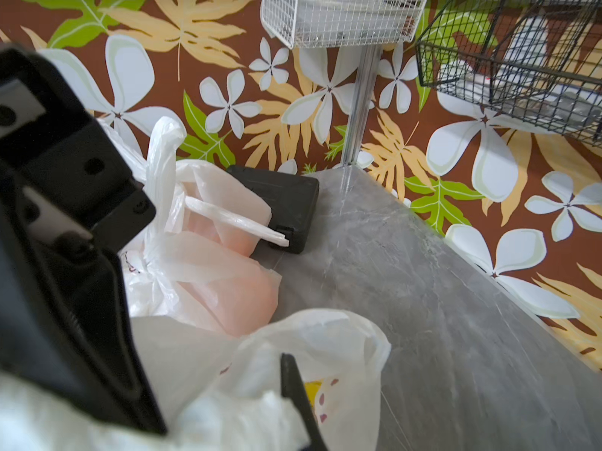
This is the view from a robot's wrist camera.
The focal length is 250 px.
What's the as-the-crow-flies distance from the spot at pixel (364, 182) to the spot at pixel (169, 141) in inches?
21.6
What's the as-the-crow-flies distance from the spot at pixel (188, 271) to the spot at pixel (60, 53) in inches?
18.3
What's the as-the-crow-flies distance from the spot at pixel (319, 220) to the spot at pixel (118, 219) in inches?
19.8
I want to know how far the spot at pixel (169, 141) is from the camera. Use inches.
10.7
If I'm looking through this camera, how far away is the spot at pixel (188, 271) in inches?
9.6
